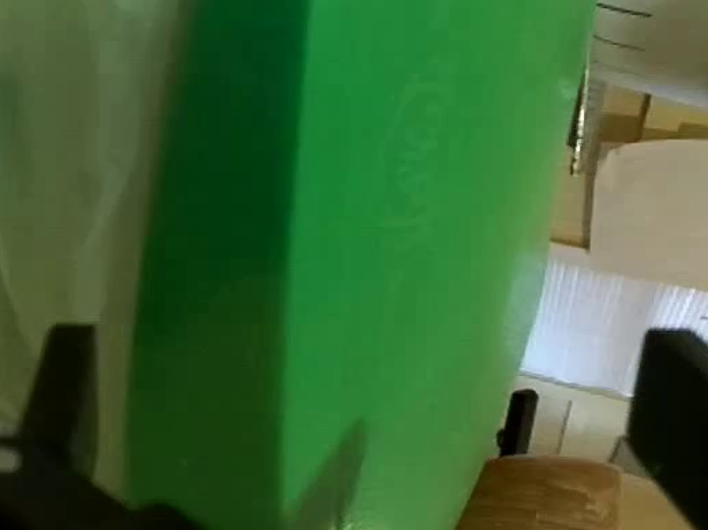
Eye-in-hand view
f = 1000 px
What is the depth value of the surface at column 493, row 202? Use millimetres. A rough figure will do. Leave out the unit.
228

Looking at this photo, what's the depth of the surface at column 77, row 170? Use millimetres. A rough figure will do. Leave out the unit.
158

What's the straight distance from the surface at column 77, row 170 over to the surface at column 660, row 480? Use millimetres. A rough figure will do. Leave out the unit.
102

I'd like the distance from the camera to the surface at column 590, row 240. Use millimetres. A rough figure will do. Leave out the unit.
2556

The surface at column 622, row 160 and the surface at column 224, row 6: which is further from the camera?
surface at column 622, row 160

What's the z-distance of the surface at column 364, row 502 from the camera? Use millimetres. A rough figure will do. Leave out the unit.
206

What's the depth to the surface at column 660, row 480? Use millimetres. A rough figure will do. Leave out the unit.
161

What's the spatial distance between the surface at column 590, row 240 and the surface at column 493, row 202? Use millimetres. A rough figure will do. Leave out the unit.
2386

